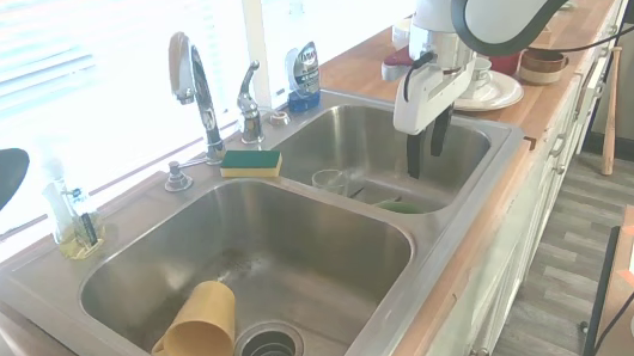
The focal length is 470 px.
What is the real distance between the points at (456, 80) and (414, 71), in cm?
13.0
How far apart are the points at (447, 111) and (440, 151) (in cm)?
7.2
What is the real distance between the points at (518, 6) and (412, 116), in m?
0.191
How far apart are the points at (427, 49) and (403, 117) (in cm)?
9.5
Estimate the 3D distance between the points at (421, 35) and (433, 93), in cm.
7.9
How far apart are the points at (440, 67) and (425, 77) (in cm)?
4.7
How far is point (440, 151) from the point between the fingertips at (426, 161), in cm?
4.0
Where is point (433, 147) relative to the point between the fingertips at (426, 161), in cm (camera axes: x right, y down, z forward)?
1.7, -2.5, 2.6
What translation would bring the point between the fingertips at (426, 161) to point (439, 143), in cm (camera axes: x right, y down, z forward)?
2.5, -3.0, 1.7
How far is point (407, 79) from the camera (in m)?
0.595
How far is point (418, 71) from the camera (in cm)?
61.0
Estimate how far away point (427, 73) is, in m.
0.618
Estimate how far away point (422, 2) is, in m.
0.606
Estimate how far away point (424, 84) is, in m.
0.604
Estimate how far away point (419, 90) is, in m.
0.604
